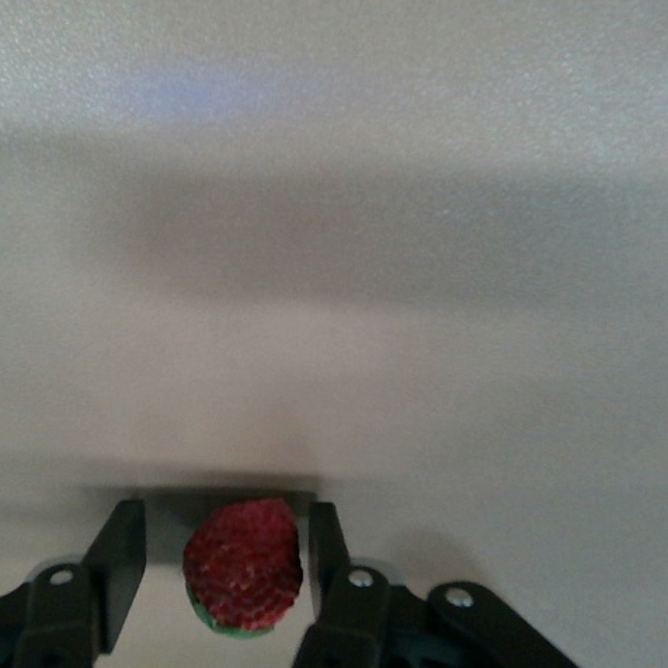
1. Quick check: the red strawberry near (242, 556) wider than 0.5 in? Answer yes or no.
Yes.
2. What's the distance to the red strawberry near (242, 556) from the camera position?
Approx. 13.0 cm.
